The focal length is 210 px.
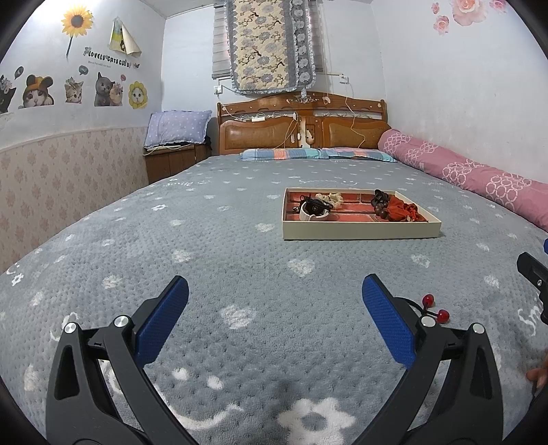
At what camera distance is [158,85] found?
181.3 centimetres

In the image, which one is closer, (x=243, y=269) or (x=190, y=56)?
(x=243, y=269)

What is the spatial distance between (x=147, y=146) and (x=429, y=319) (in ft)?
7.508

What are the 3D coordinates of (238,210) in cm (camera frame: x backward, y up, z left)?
(-51.8, 1.9, 8.9)

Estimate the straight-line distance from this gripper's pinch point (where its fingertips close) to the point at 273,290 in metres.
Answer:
0.132

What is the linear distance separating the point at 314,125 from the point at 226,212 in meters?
1.732

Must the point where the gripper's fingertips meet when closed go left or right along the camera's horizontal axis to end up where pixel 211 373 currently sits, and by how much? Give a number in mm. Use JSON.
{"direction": "left", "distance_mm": 52}

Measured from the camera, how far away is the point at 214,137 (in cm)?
202.0

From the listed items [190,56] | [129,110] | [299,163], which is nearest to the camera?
[299,163]

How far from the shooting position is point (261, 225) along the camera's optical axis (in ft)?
1.416

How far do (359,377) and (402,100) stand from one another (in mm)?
2206

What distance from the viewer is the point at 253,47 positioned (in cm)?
166.0

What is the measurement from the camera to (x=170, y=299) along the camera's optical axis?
89 millimetres

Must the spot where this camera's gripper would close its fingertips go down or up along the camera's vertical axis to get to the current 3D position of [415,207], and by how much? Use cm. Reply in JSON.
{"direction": "up", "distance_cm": 6.0}

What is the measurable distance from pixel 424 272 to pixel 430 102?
5.408 feet

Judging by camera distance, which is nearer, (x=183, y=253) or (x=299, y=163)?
(x=183, y=253)

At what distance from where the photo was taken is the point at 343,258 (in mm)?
309

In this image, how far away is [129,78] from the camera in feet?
4.327

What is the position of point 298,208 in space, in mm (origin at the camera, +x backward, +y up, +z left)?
(-493, 23, -56)

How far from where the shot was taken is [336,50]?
1.684 meters

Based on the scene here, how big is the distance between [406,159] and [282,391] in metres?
1.693

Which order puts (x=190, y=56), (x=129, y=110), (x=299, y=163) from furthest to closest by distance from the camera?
(x=190, y=56) > (x=129, y=110) > (x=299, y=163)

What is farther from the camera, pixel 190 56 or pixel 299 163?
pixel 190 56

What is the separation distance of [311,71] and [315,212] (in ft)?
6.117

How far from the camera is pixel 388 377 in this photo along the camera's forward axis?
11.8 centimetres

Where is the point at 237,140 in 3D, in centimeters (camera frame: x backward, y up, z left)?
(-194.1, 75.2, 35.5)

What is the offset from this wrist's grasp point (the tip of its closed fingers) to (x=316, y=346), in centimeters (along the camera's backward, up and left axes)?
(-3.7, -8.3, -3.9)
